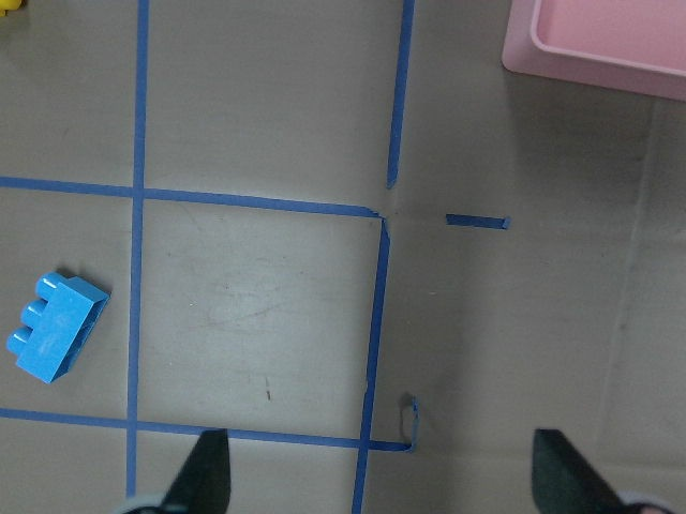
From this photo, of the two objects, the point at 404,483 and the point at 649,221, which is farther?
the point at 404,483

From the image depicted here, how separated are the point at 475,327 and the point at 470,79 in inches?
9.35

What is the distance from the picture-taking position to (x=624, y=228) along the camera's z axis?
478 mm

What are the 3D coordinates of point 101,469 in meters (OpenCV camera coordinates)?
(-0.260, 0.226, 0.522)

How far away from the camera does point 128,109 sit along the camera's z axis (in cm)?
46.5

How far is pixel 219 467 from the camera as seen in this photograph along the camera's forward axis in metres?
0.133

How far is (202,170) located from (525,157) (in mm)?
307

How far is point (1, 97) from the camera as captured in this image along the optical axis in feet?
1.521

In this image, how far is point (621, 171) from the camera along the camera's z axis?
47.0 cm

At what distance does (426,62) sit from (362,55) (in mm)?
59

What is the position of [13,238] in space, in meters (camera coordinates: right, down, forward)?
(-0.329, -0.018, 0.486)

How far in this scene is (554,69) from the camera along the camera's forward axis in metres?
0.412

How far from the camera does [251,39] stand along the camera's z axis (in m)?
0.454

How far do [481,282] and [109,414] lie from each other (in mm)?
404

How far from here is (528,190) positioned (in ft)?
1.552

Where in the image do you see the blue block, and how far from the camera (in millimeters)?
(57,326), 468 millimeters

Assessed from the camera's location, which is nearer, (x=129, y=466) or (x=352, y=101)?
(x=352, y=101)
